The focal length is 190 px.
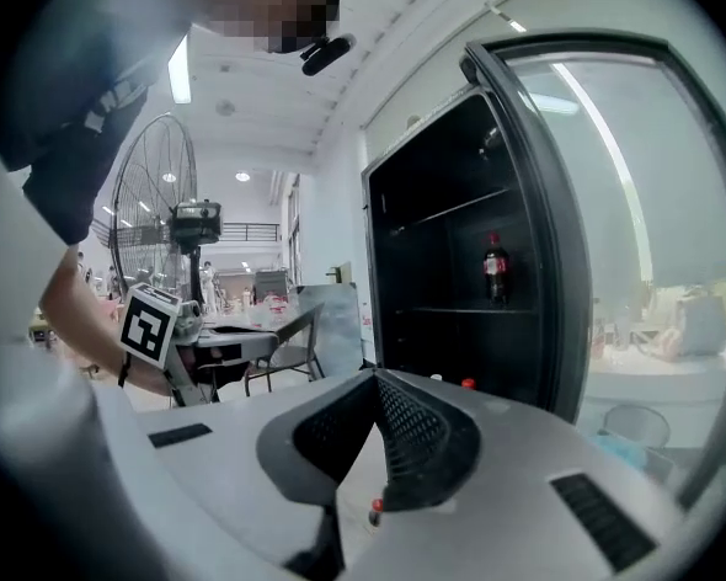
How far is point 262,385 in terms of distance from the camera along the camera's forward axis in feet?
4.841

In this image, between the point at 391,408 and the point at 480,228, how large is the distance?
0.548 metres

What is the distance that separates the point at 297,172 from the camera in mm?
2711

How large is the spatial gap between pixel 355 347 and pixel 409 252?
4.501 feet

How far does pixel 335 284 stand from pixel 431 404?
1.579m

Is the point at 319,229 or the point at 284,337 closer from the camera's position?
the point at 284,337

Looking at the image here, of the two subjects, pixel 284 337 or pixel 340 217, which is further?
pixel 340 217

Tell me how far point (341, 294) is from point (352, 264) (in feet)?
1.094

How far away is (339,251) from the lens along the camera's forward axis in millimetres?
2033

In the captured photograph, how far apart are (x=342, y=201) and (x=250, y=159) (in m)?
1.893

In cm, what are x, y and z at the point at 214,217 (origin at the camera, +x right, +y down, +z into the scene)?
(-57.3, -27.2, 57.9)

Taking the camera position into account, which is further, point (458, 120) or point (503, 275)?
point (503, 275)

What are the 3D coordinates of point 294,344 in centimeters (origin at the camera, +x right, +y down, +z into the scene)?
(-51.5, 40.4, 133.7)

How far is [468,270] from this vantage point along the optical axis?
0.519m

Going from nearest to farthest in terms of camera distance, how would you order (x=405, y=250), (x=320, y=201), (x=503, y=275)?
(x=503, y=275), (x=405, y=250), (x=320, y=201)

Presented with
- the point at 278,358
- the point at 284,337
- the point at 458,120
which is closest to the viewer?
the point at 458,120

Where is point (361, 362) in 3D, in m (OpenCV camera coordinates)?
(-0.022, 0.686, 1.705)

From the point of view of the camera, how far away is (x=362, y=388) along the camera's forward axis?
9.7 cm

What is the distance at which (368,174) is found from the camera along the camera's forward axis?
429mm

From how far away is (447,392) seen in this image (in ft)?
0.258

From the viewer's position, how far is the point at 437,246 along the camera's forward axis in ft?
1.761

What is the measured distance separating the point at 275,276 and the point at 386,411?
3.319m

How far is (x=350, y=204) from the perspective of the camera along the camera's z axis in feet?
5.792
